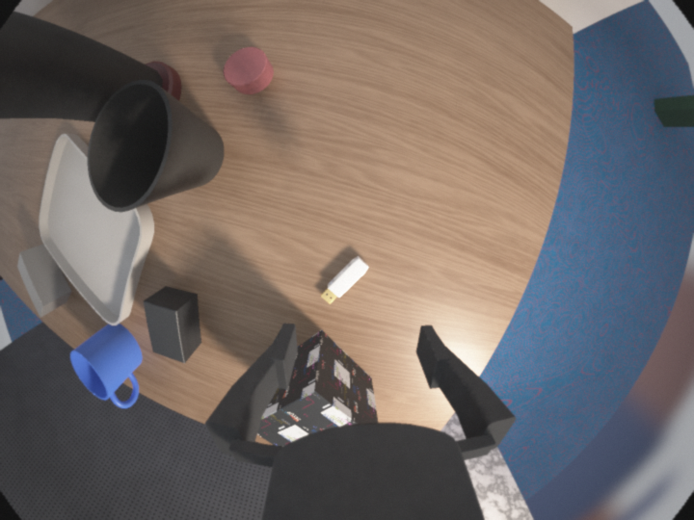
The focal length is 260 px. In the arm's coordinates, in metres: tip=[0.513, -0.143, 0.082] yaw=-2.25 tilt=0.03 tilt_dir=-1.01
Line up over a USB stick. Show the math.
USB stick: at (344, 279)
Where the gripper would land: (352, 282)
Offset right in the image: about -0.007 m
Offset up in the image: about 0.006 m
Image right, in the arm's axes = (cos(yaw), sin(yaw)) = (cos(-2.25), sin(-2.25)) = (-0.628, -0.778)
Image up, in the arm's axes = (-sin(yaw), cos(yaw)) = (0.778, -0.628)
Move = offset right * image right + offset up * image up = -0.007 * (-0.628, -0.778) + 0.006 * (0.778, -0.628) = (0.009, 0.002) m
Target = tip + move = (0.513, -0.143) + (0.009, 0.002) = (0.522, -0.141) m
Distance to move = sqrt(0.009^2 + 0.002^2) = 0.009 m
Already lined up (within 0.02 m)? 0.009 < 0.02, so yes
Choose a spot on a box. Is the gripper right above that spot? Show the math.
Box: at (319, 394)
Where the gripper would land: (352, 282)
Offset right in the image: about -0.025 m
Offset up in the image: about -0.058 m
Image right, in the arm's axes = (cos(yaw), sin(yaw)) = (cos(-2.25), sin(-2.25)) = (-0.628, -0.778)
Image up, in the arm's axes = (-sin(yaw), cos(yaw)) = (0.778, -0.628)
Move = offset right * image right + offset up * image up = -0.025 * (-0.628, -0.778) + (-0.058) * (0.778, -0.628) = (-0.029, 0.056) m
Target = tip + move = (0.513, -0.143) + (-0.029, 0.056) = (0.484, -0.087) m
Distance to move = sqrt((-0.029)^2 + 0.056^2) = 0.063 m
Lined up (within 0.02 m)? 0.063 >= 0.02, so no
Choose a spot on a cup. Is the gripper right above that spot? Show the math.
Cup: at (142, 146)
Where the gripper would land: (352, 282)
Offset right in the image: about -0.189 m
Offset up in the image: about 0.134 m
Image right, in the arm's axes = (cos(yaw), sin(yaw)) = (cos(-2.25), sin(-2.25)) = (-0.628, -0.778)
Image up, in the arm's axes = (-sin(yaw), cos(yaw)) = (0.778, -0.628)
Move = offset right * image right + offset up * image up = -0.189 * (-0.628, -0.778) + 0.134 * (0.778, -0.628) = (0.223, 0.063) m
Target = tip + move = (0.513, -0.143) + (0.223, 0.063) = (0.736, -0.080) m
Distance to move = sqrt(0.223^2 + 0.063^2) = 0.232 m
Lined up (within 0.02 m)? 0.232 >= 0.02, so no
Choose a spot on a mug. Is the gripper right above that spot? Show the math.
Mug: at (109, 362)
Where the gripper would land: (352, 282)
Offset right in the image: about -0.301 m
Offset up in the image: about -0.102 m
Image right, in the arm's axes = (cos(yaw), sin(yaw)) = (cos(-2.25), sin(-2.25)) = (-0.628, -0.778)
Image up, in the arm's axes = (-sin(yaw), cos(yaw)) = (0.778, -0.628)
Move = offset right * image right + offset up * image up = -0.301 * (-0.628, -0.778) + (-0.102) * (0.778, -0.628) = (0.110, 0.298) m
Target = tip + move = (0.513, -0.143) + (0.110, 0.298) = (0.623, 0.155) m
Distance to move = sqrt(0.110^2 + 0.298^2) = 0.318 m
Lined up (within 0.02 m)? 0.318 >= 0.02, so no
